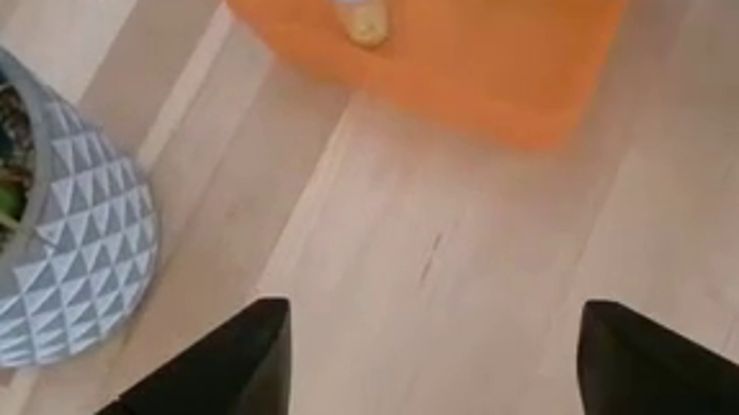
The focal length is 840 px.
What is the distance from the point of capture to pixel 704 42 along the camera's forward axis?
0.428m

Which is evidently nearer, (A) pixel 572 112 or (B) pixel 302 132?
(A) pixel 572 112

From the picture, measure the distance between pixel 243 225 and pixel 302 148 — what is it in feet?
0.168

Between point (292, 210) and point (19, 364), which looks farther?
point (292, 210)

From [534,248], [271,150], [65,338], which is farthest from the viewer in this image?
[271,150]

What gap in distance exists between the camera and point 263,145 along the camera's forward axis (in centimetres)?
44.3

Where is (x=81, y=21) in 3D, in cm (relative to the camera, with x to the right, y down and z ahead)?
(-16.7, -10.7, 47.8)

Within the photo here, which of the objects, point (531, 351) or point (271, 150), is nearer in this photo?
point (531, 351)

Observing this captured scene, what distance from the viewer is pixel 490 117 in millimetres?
397

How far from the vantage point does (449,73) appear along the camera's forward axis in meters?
0.441

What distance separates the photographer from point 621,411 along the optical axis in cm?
9.0

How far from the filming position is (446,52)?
0.444 meters

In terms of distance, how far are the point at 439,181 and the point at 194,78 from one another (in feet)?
0.485

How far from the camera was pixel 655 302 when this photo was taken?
0.396m

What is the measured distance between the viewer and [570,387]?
15.35 inches

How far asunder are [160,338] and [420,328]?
132 mm

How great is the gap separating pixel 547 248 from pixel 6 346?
9.92 inches

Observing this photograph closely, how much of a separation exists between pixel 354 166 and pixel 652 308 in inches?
6.39

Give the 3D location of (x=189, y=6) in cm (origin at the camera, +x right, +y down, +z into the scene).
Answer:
(-10.3, -11.4, 47.2)

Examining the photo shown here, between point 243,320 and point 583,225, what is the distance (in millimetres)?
332

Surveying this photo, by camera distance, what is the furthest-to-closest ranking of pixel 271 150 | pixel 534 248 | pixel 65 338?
pixel 271 150
pixel 534 248
pixel 65 338

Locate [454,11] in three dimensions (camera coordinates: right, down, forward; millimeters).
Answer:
(46, -105, 450)

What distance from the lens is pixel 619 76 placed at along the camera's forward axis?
1.410ft
